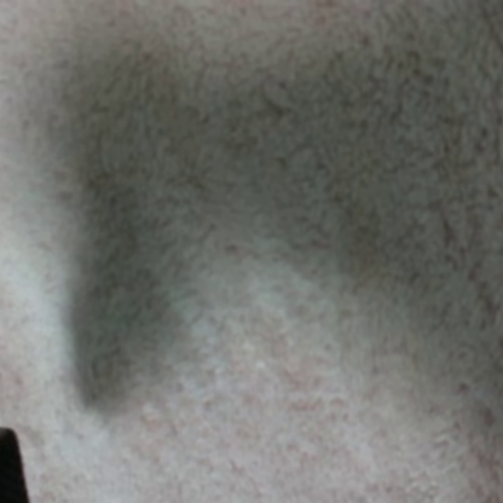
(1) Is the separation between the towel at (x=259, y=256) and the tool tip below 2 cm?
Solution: No
